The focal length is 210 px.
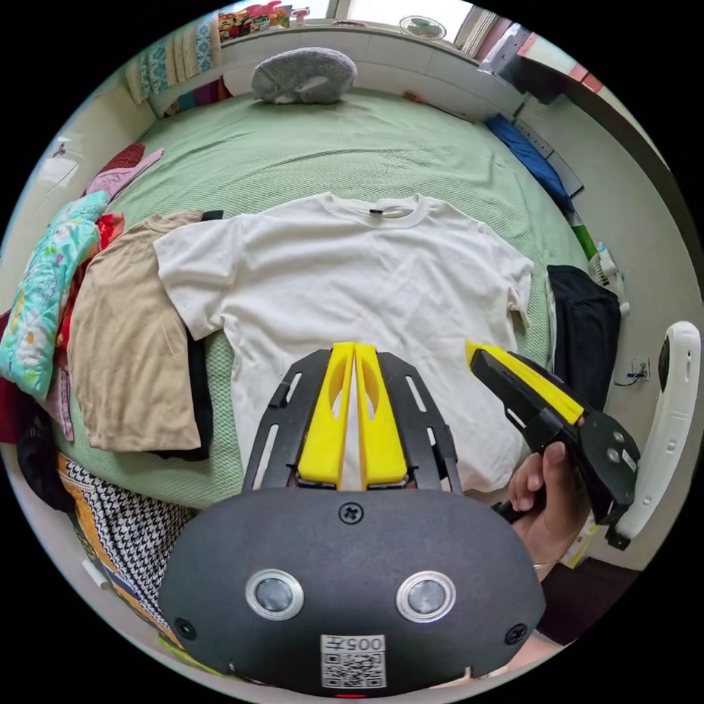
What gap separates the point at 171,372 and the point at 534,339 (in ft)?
2.442

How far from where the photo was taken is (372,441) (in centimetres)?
7.3

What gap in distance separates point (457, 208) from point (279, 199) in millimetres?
446

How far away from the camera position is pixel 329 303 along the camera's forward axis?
13.71 inches

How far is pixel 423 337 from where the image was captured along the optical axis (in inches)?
14.10

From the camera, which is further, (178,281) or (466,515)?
(178,281)

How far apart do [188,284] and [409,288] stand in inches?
15.23

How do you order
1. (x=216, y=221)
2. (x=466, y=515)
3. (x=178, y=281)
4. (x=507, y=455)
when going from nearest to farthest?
(x=466, y=515) < (x=178, y=281) < (x=216, y=221) < (x=507, y=455)

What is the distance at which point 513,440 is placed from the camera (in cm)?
34.7

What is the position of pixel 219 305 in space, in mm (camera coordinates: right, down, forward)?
(-232, -87, 301)

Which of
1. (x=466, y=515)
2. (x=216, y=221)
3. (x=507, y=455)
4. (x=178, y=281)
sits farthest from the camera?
(x=507, y=455)

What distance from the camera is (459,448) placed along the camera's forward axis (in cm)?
33.5

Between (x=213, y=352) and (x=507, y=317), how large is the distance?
57.1cm

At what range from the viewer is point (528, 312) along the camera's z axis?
15.81 inches

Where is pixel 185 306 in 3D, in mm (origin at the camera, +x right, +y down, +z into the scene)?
(-267, -78, 252)

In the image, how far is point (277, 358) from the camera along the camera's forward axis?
0.325 meters

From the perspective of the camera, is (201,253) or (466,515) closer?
(466,515)

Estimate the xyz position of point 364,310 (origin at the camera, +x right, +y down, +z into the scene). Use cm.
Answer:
(1.6, -8.0, 35.5)

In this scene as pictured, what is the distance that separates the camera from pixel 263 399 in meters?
0.317

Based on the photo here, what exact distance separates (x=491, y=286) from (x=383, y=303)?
23.8 cm

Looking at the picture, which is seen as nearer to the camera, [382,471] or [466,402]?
[382,471]

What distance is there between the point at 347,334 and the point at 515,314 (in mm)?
391

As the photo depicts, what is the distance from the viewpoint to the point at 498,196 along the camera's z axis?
1.550ft
